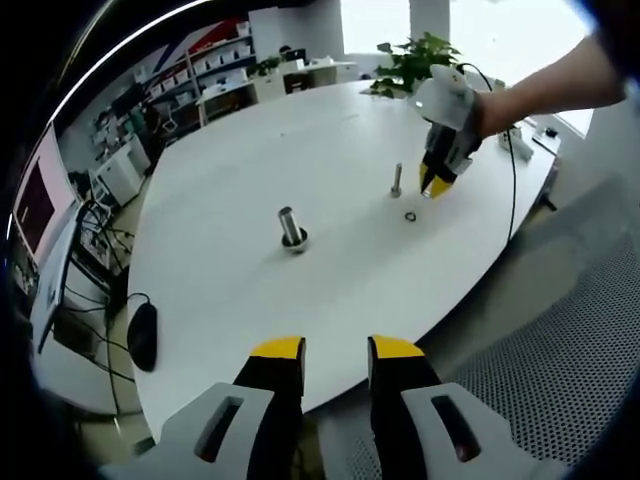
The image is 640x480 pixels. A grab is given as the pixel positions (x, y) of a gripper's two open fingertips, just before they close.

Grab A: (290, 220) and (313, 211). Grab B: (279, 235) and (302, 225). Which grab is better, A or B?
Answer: B

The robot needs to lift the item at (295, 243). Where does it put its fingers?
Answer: [[276, 234], [304, 224]]

